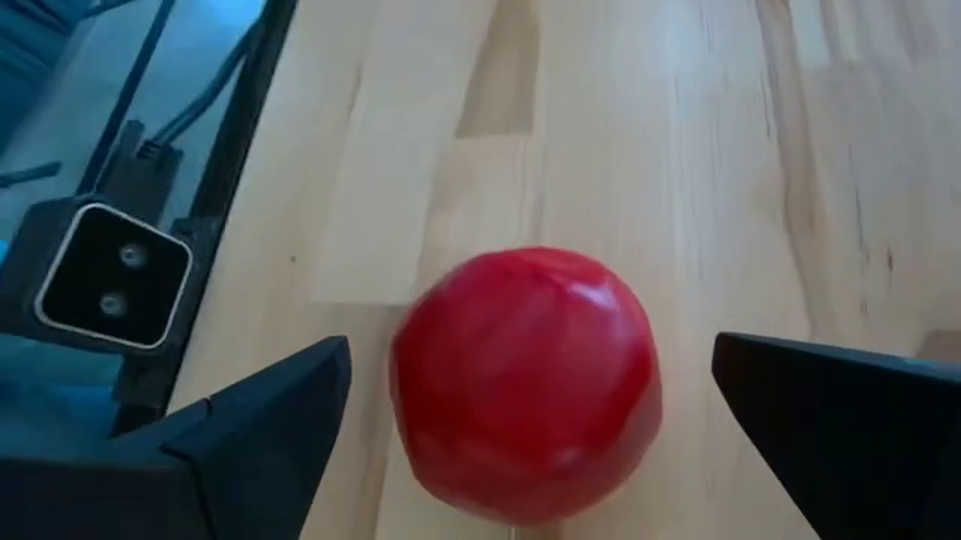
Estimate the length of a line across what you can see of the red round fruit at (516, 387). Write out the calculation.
True size ≈ 6.1 cm
Opposite edges: (395, 412), (657, 360)
Size in the image = √((657 - 395)² + (412 - 360)²) = 267 px
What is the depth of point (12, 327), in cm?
14.4
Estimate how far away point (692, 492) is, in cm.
12.8
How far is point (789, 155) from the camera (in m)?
0.155
